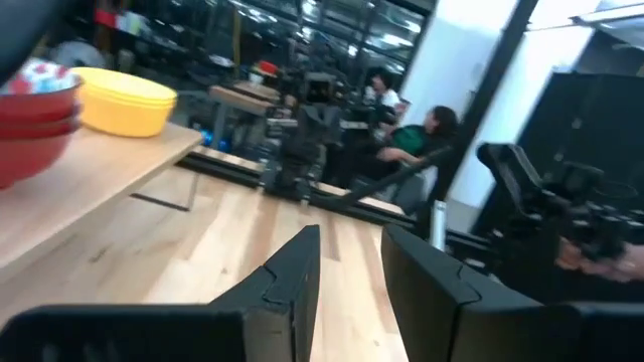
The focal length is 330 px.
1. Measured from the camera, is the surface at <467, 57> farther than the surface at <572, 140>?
Yes
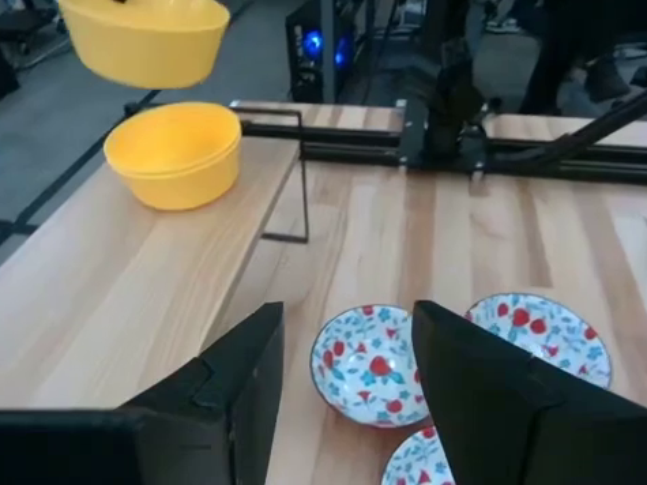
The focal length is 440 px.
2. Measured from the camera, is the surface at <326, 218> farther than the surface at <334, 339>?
Yes
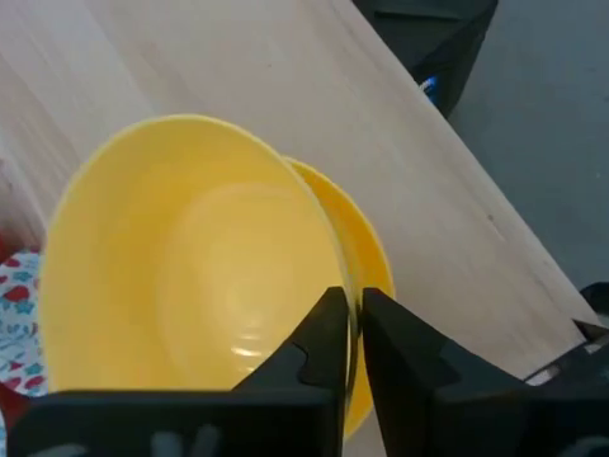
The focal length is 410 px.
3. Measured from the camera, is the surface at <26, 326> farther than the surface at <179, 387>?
Yes
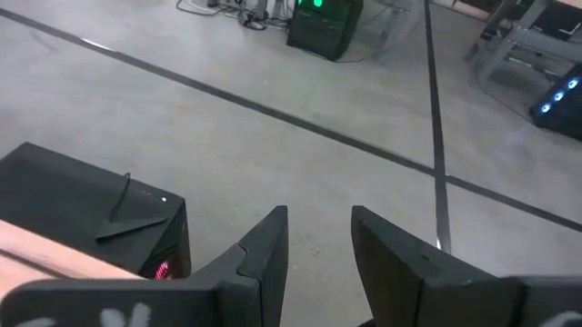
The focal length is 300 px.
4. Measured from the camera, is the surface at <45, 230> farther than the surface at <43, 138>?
No
